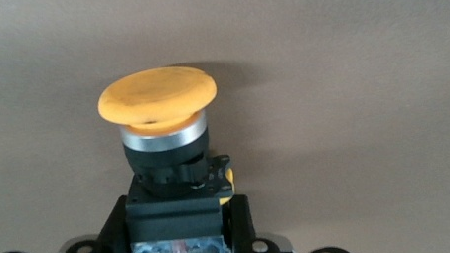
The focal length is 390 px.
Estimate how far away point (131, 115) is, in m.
0.116
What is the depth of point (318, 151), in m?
0.157
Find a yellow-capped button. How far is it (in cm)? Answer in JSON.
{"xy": [152, 101], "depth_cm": 11.7}
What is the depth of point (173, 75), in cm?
13.2
